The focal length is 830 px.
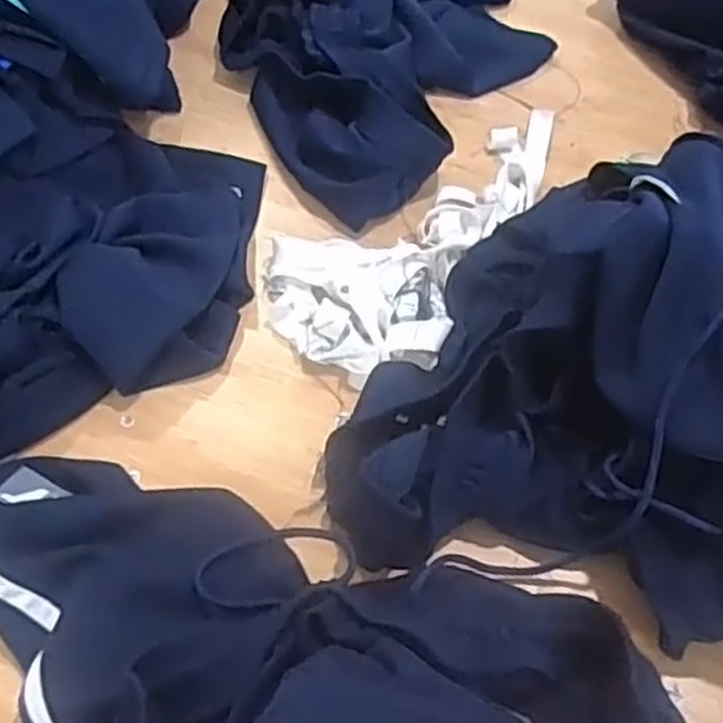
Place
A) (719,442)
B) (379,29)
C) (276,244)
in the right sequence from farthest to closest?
(379,29)
(276,244)
(719,442)

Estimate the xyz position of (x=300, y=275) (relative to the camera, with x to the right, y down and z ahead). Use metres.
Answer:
(-0.047, -0.067, 0.638)

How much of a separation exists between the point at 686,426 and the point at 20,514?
39.5 cm

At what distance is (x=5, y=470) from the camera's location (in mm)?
530

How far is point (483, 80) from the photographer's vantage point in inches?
30.65

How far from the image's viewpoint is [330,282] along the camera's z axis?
2.019 feet

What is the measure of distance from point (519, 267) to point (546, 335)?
0.091 meters

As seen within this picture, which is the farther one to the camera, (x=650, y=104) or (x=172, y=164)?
(x=650, y=104)

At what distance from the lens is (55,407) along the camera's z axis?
57.2cm

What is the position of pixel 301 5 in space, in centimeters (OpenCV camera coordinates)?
(-5.8, -34.6, 79.0)

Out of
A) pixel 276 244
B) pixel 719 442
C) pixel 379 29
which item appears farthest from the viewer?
pixel 379 29

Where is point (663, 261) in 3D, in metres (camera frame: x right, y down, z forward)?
(0.181, -0.060, 0.484)

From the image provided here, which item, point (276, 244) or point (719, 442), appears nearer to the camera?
point (719, 442)

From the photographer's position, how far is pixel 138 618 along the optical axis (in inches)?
18.38

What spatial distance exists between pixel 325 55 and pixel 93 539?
476mm

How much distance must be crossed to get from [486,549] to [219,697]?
0.185 meters

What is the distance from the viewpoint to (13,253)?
1.924 feet

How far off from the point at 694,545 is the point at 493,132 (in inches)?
16.32

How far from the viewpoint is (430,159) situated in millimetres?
676

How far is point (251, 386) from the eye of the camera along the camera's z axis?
601mm

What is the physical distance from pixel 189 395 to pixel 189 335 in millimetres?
43

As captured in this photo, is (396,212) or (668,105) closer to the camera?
(396,212)

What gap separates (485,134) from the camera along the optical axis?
0.754 meters
